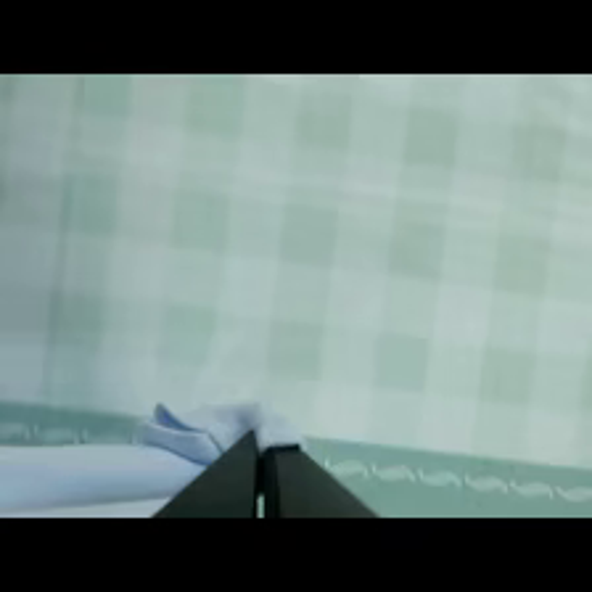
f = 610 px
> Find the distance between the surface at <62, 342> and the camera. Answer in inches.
17.3 inches.
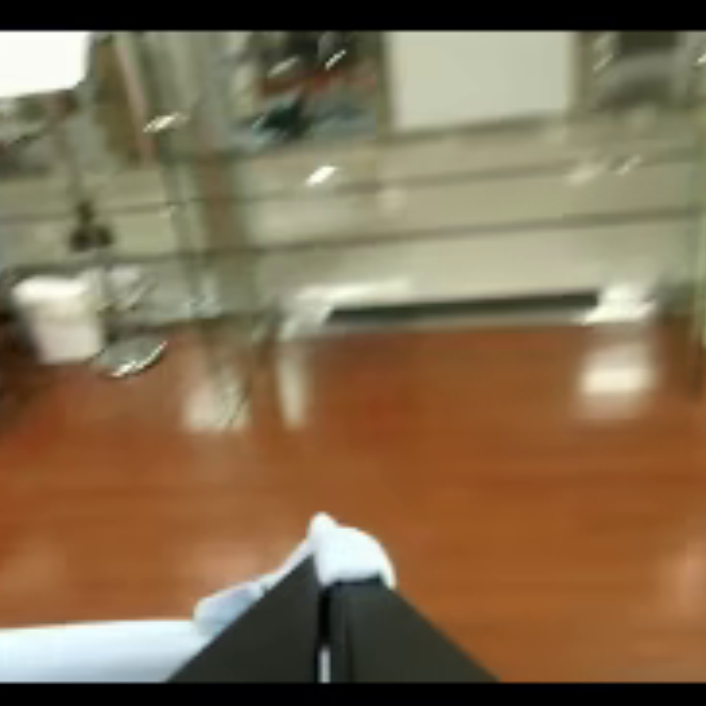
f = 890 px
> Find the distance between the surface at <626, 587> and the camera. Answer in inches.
35.4 inches.
